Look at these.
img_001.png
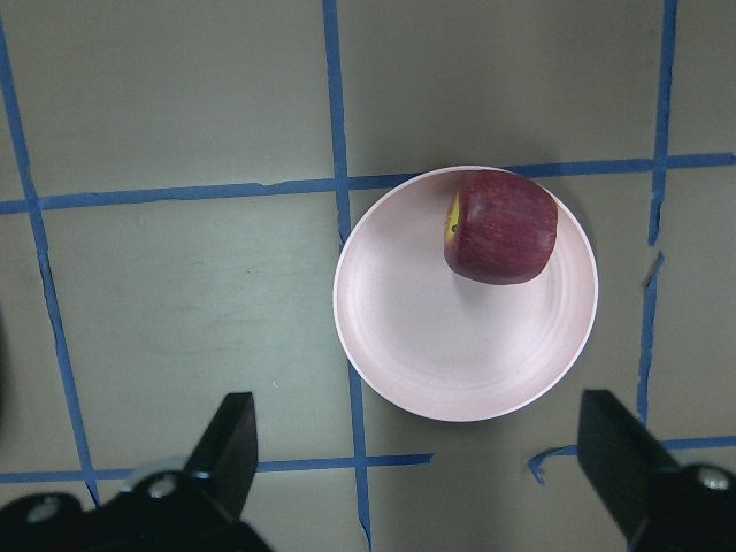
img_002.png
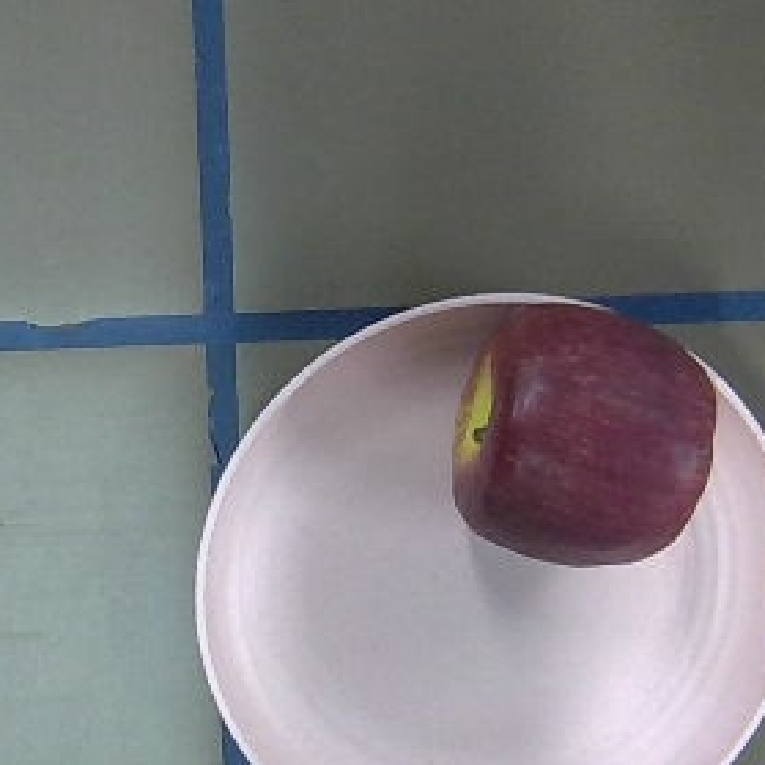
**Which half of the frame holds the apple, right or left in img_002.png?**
right

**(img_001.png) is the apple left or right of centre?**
right

